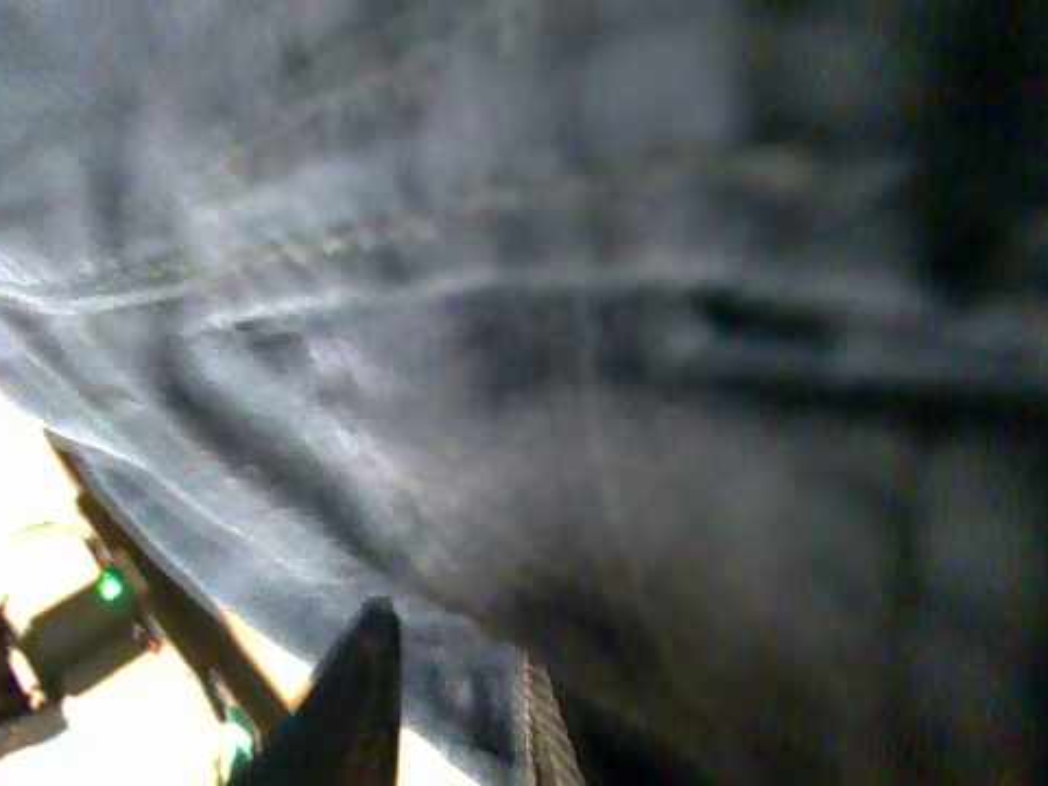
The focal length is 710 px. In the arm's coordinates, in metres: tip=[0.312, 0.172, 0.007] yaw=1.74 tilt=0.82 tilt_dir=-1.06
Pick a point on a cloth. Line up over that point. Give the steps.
Cloth: at (586, 319)
Where the gripper would land: (495, 614)
Error right in the picture: about 0.003 m
Error up in the picture: about 0.047 m
Picture right, in the arm's axes = (cos(yaw), sin(yaw)) = (cos(1.74), sin(1.74)) = (-0.168, 0.986)
Picture up, in the arm's axes = (-sin(yaw), cos(yaw)) = (-0.986, -0.168)
Move = error right * picture right + error up * picture up = 0.003 * (-0.168, 0.986) + 0.047 * (-0.986, -0.168) = (-0.047, -0.005) m
Goal = tip + move = (0.312, 0.172) + (-0.047, -0.005) = (0.265, 0.167) m
Distance to move = sqrt((-0.047)^2 + (-0.005)^2) = 0.047 m
Lined up before the move (within 0.02 m)? 0.047 >= 0.02, so no
